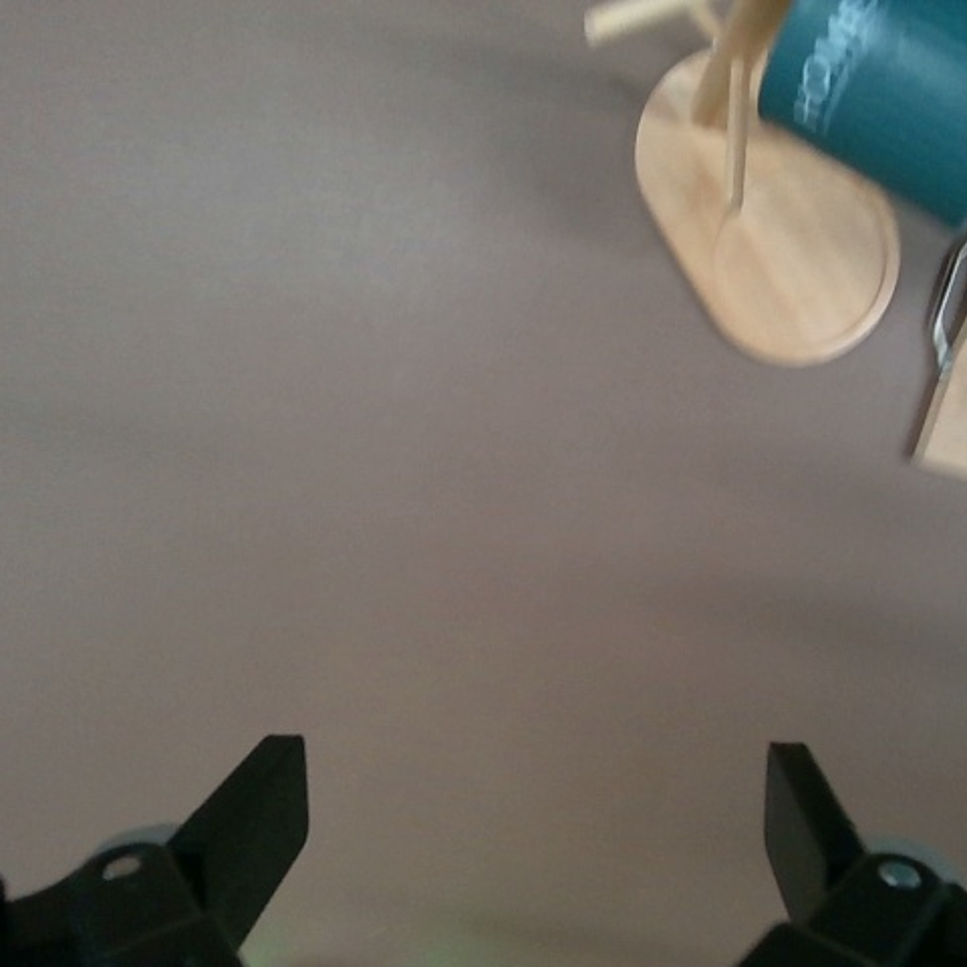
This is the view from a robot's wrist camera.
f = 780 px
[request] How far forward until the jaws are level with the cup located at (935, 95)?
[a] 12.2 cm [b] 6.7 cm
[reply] a
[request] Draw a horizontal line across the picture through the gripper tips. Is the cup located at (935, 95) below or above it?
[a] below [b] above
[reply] b
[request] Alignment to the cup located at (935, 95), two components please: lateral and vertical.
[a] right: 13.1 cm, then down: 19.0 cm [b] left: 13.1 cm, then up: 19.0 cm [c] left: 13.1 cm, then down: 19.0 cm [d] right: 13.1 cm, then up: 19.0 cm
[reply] d
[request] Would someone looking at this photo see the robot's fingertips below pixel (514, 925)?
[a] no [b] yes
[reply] a
